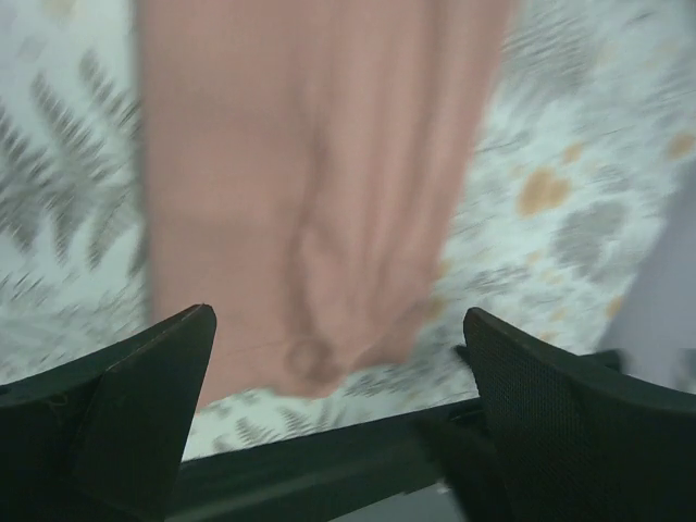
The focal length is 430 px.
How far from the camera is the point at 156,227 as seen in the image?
0.206 metres

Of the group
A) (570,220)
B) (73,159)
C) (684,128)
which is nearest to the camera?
(73,159)

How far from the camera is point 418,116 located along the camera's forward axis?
26.8 centimetres

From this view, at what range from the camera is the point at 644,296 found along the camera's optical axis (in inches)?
25.24

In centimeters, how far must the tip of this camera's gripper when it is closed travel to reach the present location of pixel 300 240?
11.5

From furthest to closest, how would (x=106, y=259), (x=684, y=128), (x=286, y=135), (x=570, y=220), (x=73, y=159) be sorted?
(x=684, y=128) → (x=570, y=220) → (x=286, y=135) → (x=106, y=259) → (x=73, y=159)

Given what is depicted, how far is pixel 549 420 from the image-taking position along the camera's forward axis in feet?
0.293

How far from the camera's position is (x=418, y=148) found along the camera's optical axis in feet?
0.917

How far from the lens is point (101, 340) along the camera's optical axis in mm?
214

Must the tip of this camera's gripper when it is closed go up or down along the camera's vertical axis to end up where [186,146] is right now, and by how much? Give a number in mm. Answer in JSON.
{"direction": "up", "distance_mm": 73}

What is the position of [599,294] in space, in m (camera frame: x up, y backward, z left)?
(-0.040, -0.576, -0.354)

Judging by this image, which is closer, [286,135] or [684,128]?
[286,135]

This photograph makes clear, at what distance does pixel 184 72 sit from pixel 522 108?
25.1 centimetres

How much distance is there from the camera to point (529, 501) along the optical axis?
0.326 ft

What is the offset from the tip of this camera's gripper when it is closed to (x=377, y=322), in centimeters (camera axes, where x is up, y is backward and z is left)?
(-2.7, -18.2, -3.1)

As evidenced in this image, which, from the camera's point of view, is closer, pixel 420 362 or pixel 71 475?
pixel 71 475

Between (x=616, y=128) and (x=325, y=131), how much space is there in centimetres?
33.9

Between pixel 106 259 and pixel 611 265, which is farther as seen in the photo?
pixel 611 265

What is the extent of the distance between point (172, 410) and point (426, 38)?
0.237 metres

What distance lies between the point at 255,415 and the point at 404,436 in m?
0.195

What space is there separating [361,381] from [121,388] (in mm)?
280

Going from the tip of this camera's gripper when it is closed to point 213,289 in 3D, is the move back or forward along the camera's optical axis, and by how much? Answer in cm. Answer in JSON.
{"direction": "forward", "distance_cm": 8.9}

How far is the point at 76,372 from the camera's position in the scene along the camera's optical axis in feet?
0.286

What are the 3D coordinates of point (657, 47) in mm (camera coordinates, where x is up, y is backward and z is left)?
(204, -395, -298)

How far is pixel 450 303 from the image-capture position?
0.379m

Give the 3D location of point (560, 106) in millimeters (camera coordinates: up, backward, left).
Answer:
(131, -348, -182)

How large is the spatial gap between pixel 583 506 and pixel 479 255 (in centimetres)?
30.9
